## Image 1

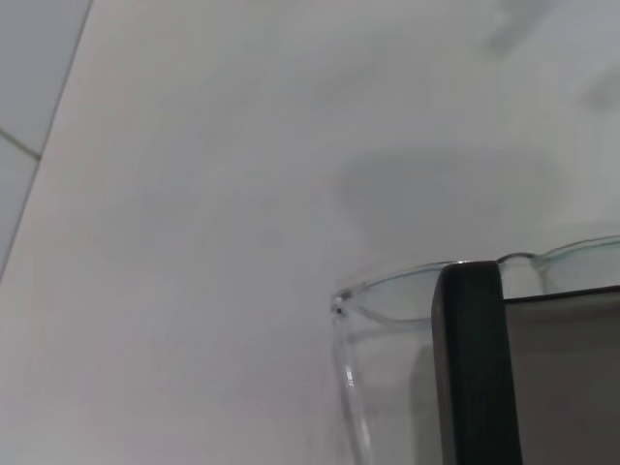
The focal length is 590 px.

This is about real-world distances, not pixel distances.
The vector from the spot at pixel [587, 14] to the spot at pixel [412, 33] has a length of 9 cm.
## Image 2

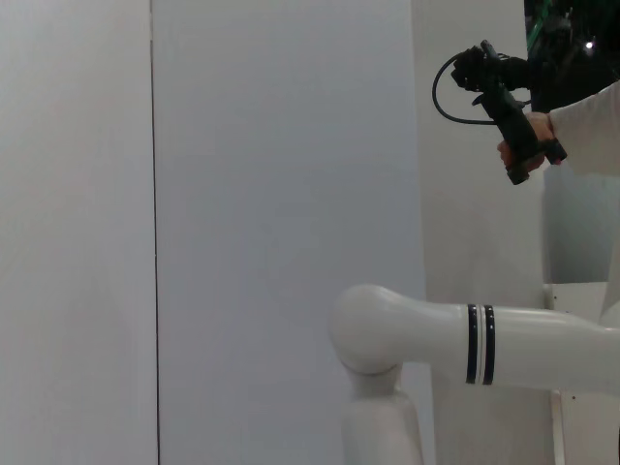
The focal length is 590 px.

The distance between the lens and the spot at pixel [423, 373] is 80 cm.
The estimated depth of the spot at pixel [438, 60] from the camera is 164 cm.
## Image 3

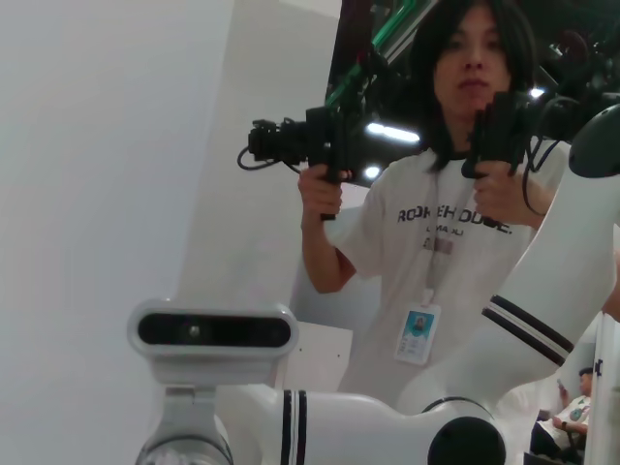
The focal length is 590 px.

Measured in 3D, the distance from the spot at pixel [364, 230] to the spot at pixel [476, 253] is 23 cm.
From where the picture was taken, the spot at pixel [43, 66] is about 72 cm away.
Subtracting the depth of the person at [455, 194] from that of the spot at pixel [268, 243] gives 57 cm.
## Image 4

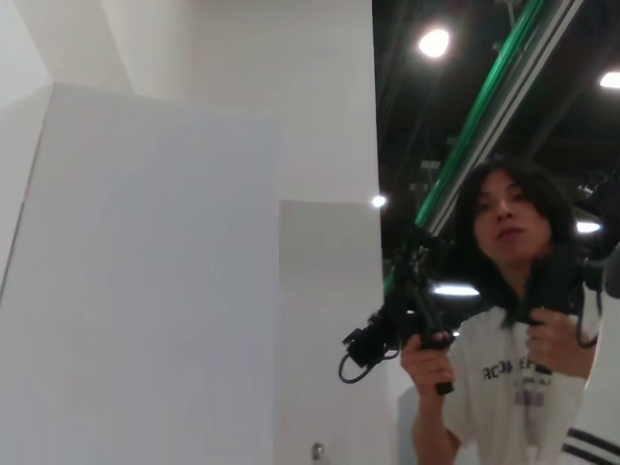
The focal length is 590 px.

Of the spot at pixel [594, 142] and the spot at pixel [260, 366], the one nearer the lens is the spot at pixel [260, 366].
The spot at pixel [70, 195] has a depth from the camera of 88 cm.
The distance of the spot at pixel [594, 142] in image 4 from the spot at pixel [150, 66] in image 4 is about 361 cm.
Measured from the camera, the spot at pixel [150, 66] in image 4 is 160 cm away.
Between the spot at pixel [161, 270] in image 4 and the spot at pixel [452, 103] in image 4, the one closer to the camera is the spot at pixel [161, 270] in image 4.
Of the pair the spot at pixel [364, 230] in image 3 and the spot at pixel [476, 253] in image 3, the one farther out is the spot at pixel [364, 230] in image 3.
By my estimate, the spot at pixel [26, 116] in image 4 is 86 cm from the camera.
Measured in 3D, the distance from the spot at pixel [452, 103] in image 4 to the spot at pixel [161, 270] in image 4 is 332 cm.
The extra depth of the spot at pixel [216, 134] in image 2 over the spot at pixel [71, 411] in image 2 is 21 cm.
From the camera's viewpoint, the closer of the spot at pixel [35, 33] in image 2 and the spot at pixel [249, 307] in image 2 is the spot at pixel [35, 33] in image 2.
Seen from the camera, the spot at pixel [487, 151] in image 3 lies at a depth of 83 cm.
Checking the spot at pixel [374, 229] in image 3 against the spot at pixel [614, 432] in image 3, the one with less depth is the spot at pixel [374, 229] in image 3.
